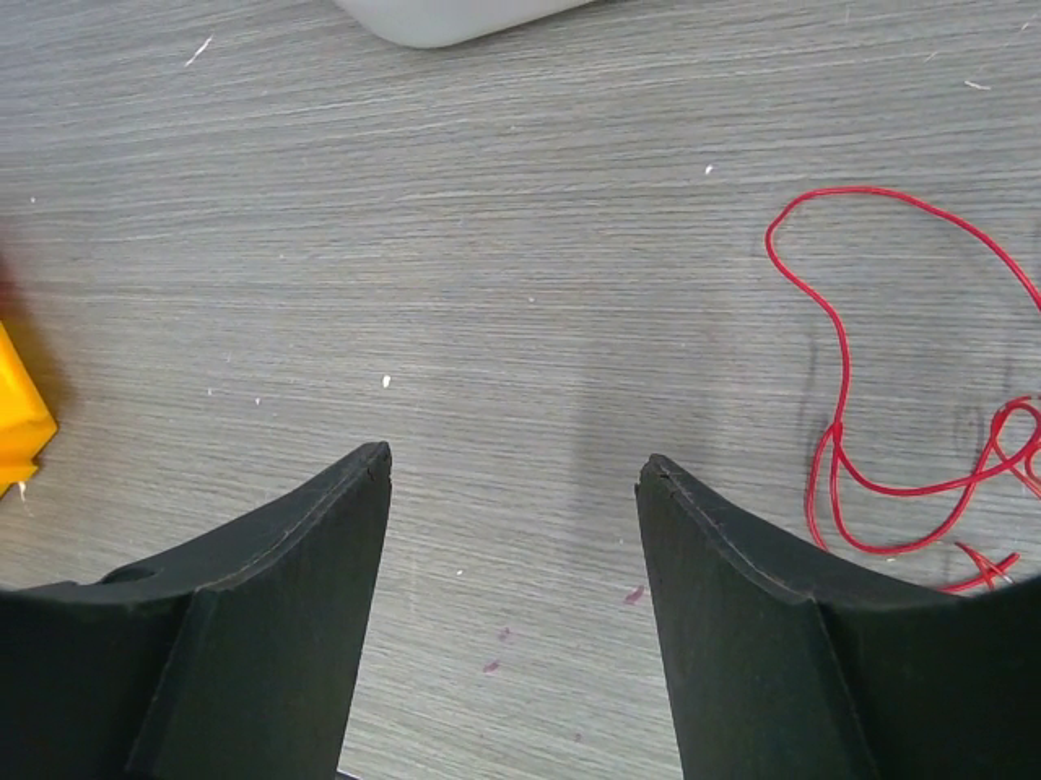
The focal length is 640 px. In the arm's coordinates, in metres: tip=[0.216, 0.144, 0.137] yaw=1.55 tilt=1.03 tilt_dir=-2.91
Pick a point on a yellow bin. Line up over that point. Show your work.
Yellow bin: at (26, 423)
Going straight down, the gripper lands at: (632, 463)
Error right in the image ≈ -0.345 m
Error up in the image ≈ 0.020 m
Image right, in the arm's axes = (cos(yaw), sin(yaw)) = (cos(1.55), sin(1.55)) = (0.021, 1.000)
Image up, in the arm's axes = (-sin(yaw), cos(yaw)) = (-1.000, 0.021)
Move = error right * image right + error up * image up = -0.345 * (0.021, 1.000) + 0.020 * (-1.000, 0.021) = (-0.027, -0.345) m
Goal = tip + move = (0.216, 0.144) + (-0.027, -0.345) = (0.189, -0.201) m
Distance to move = sqrt((-0.027)^2 + (-0.345)^2) = 0.346 m
Already lined up (within 0.02 m)? 0.346 >= 0.02, so no
